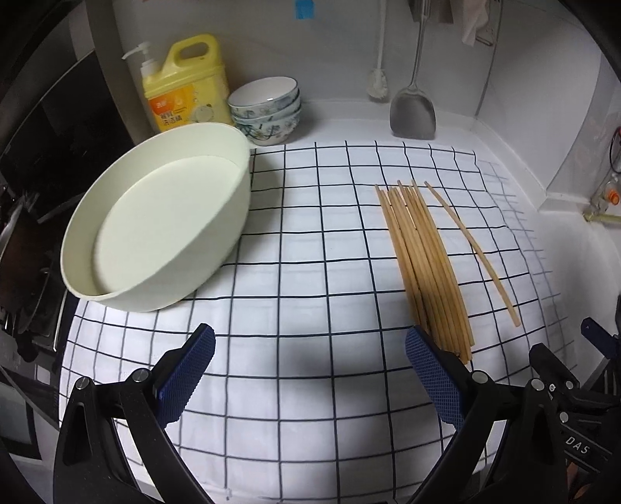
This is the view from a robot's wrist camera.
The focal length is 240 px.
The cream basin at pixel 155,229 lies at roughly 0.257 m from the camera.
The depth of the orange label at pixel 168,113 is 0.288 m.
In this image, the depth of the yellow dish-soap jug at pixel 186,83 is roughly 0.255 m.
Of the point at 421,335 and the point at 504,258, the more distant from the viewpoint is the point at 504,258.
From the lens, the point at 391,429 is about 0.157 m away.
The point at 134,151 lies at roughly 0.283 m from the camera.
The camera sees the point at 217,260 at a depth of 0.223 m.
The depth of the point at 285,449 is 0.151 m.
